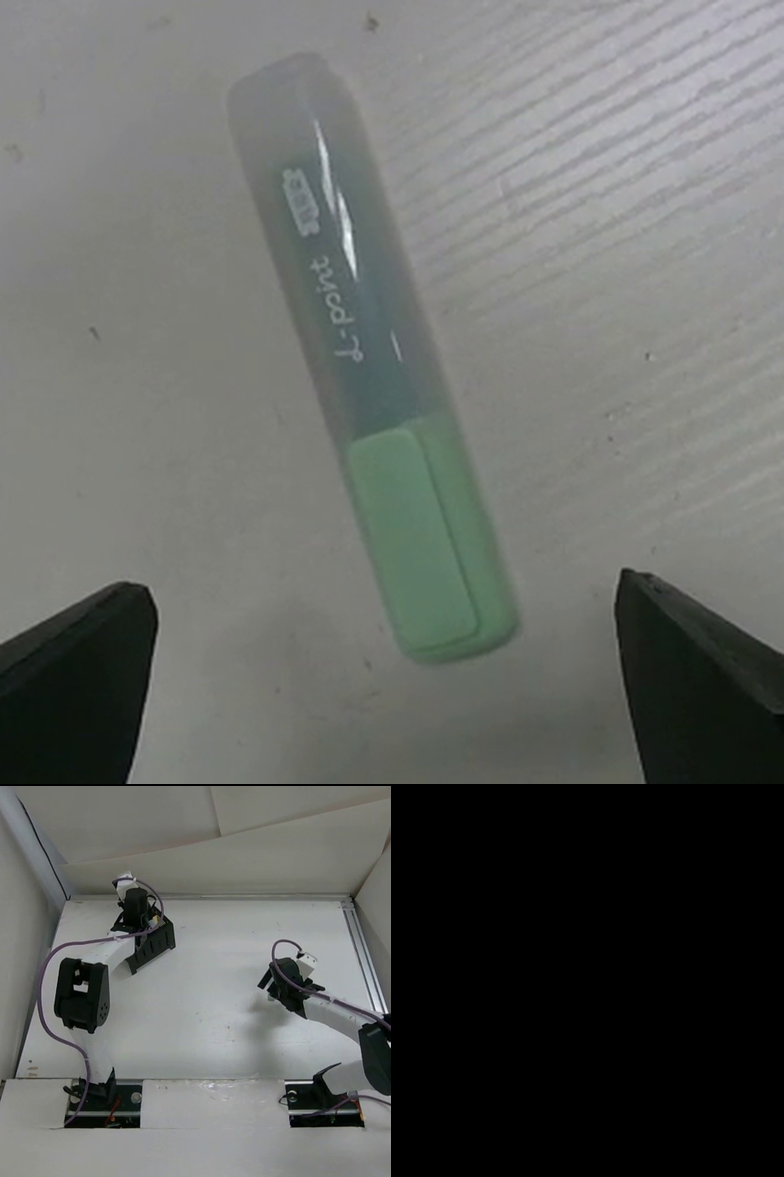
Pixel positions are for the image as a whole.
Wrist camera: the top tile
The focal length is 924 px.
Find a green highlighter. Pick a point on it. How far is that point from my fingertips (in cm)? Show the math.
Where the fingertips would meet: pixel (384, 597), depth ≈ 14.9 cm
Green highlighter: pixel (370, 368), depth ≈ 17.2 cm
Ahead = object depth − fingertip depth = 17.2 − 14.9 = 2.3 cm
Right of the fingertips ≈ -0.3 cm
Down from the fingertips ≈ -4.0 cm
Distance = √(ahead² + right² + down²) = √(2.3² + (-0.3)² + (-4.0)²) = 4.6 cm
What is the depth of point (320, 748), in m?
0.197
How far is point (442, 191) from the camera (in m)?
0.178
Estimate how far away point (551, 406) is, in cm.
17.7
